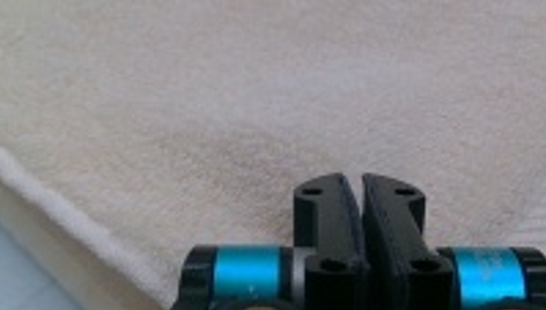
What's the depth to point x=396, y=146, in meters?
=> That's 0.161 m.
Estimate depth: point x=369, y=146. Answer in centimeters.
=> It's 16.0 cm away.
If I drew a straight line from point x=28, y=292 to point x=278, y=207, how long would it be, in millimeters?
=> I'd say 63 mm.
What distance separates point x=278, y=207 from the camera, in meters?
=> Looks like 0.144 m.
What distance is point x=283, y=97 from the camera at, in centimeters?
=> Approximately 17.1 cm.
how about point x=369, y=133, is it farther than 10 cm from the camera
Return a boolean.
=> True
